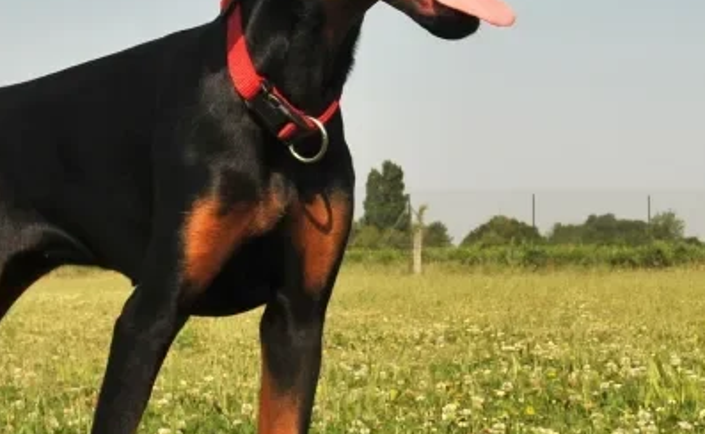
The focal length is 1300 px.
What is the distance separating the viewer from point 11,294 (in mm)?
4666

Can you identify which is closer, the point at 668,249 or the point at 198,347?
the point at 198,347

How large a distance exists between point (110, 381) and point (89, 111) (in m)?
1.10

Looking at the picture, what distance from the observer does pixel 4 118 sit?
15.4ft

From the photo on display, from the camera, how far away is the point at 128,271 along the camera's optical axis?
170 inches

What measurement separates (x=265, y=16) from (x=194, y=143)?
45 centimetres

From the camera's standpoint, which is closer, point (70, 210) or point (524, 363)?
point (70, 210)

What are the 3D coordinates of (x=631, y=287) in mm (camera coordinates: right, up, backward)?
(5336, -1339, -24790)

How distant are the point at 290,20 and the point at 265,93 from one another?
0.87 feet

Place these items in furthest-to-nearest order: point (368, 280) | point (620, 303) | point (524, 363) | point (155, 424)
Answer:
point (368, 280) > point (620, 303) > point (524, 363) > point (155, 424)

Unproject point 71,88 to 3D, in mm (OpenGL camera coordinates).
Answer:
(-980, 451, -4559)

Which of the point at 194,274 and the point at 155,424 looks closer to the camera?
the point at 194,274

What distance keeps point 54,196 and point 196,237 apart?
0.95 meters

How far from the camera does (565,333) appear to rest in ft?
44.1

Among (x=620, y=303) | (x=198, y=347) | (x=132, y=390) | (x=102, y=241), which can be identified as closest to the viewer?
(x=132, y=390)

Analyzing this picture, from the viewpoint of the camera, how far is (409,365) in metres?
10.8

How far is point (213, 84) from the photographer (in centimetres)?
392

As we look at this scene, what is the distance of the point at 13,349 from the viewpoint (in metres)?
13.5

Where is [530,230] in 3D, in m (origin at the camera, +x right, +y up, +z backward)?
(6.35, -0.47, -46.39)

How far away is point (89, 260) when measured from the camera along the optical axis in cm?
455

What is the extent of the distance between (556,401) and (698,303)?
11025mm

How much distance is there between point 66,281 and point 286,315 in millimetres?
36840

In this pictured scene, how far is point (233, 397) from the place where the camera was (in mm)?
8845
